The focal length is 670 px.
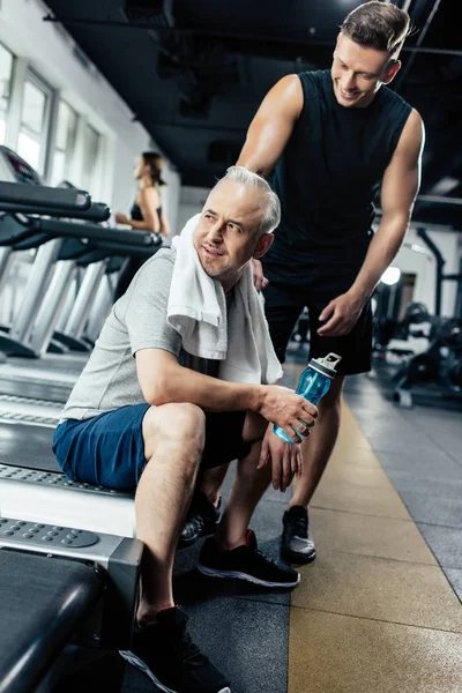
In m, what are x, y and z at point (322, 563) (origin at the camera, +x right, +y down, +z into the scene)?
(0.27, 0.63, 1.97)

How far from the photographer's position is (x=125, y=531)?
4.38 ft

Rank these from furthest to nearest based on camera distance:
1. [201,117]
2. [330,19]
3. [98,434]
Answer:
1. [201,117]
2. [330,19]
3. [98,434]

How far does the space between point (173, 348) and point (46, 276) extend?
121 inches

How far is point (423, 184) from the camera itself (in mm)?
10930

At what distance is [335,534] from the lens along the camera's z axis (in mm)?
2260

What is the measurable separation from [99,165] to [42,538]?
27.0ft

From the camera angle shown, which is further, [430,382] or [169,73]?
[430,382]

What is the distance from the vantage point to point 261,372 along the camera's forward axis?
165cm

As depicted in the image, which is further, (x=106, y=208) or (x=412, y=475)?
(x=412, y=475)

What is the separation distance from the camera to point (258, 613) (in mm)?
1577

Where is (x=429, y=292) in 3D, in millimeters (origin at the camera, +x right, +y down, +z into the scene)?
(4389, -1190, 14945)

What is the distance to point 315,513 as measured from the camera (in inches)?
97.6

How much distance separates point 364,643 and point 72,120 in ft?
24.8

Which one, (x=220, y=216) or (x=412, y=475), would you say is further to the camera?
(x=412, y=475)

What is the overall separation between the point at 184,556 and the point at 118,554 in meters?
0.82

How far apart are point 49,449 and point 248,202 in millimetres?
836

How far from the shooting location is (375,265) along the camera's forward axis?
6.14ft

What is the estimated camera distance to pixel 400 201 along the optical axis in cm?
192

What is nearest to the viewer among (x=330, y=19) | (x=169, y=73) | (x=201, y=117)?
(x=330, y=19)

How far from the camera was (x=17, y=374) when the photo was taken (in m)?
3.26

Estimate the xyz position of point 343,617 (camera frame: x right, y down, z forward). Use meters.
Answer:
(0.27, 0.65, 1.62)

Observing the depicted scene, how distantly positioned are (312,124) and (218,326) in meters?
0.75
